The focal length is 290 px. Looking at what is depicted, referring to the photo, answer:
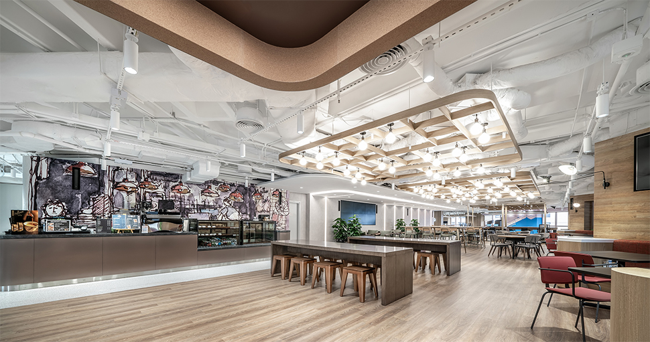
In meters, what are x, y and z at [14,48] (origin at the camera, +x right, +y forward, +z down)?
(-3.80, 3.49, -1.50)

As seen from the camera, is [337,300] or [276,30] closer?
[276,30]

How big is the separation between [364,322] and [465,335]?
1.22 m

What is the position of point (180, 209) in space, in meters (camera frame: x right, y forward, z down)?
(-5.15, 10.17, 1.36)

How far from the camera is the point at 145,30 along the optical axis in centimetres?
186

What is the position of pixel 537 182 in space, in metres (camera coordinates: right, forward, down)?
(7.33, 9.87, 0.39)

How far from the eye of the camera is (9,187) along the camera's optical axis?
12094 millimetres

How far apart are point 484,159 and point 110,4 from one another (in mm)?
6793

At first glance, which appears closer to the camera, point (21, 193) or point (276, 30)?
point (276, 30)

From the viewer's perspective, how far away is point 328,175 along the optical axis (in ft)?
32.8

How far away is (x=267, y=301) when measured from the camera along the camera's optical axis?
15.6 ft

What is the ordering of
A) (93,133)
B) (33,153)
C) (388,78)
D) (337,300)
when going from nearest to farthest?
(388,78)
(337,300)
(93,133)
(33,153)

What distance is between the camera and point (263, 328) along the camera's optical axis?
142 inches

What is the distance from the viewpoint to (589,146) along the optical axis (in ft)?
15.9

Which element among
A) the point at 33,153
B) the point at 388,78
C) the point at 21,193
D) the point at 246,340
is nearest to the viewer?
the point at 246,340

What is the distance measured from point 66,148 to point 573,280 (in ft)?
33.4

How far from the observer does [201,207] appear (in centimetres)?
1076

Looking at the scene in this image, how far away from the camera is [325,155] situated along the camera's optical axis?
21.6ft

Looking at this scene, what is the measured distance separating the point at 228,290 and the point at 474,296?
4572mm

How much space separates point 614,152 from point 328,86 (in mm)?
5986

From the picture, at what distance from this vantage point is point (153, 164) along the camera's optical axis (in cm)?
909

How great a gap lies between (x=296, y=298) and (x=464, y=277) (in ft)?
14.0
